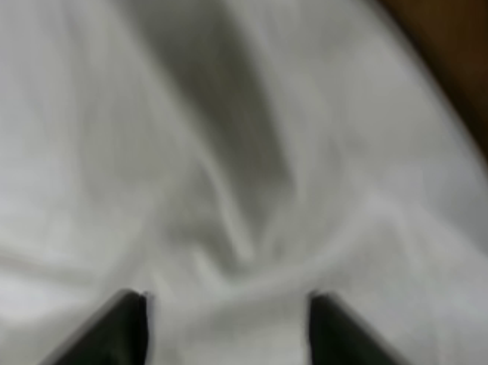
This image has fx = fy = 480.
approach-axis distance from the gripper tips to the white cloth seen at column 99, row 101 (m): 0.084
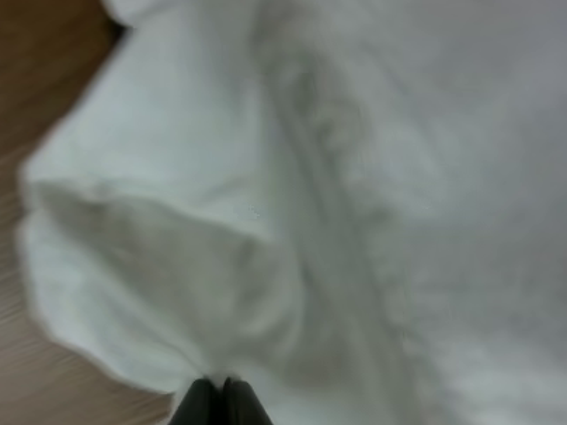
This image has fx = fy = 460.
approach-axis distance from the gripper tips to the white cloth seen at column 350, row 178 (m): 0.074
